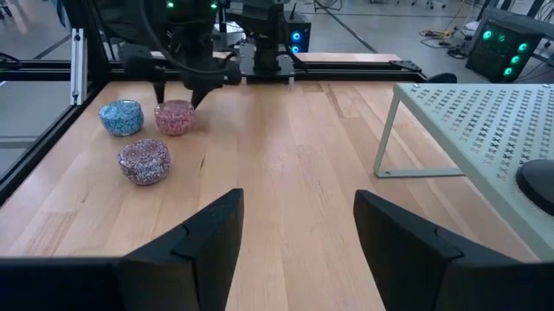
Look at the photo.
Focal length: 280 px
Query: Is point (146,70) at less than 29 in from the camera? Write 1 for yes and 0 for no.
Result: 1
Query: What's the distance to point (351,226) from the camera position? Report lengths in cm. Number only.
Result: 33.5
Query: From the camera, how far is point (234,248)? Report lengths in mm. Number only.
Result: 91
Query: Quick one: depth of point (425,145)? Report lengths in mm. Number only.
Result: 475
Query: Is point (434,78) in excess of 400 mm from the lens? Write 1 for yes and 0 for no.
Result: 1
